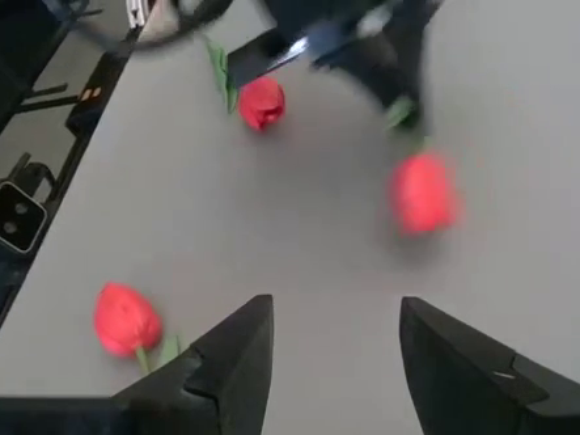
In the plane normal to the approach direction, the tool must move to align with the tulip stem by 4.0 inches to the left and 3.4 inches down.
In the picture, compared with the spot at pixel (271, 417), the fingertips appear higher.
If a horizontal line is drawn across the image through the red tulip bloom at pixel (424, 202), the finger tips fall below it.
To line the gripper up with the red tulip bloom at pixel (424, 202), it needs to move 2.0 inches to the right.
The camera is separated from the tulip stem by 9.4 inches.
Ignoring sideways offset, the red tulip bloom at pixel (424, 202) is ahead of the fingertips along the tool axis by 4.1 inches.
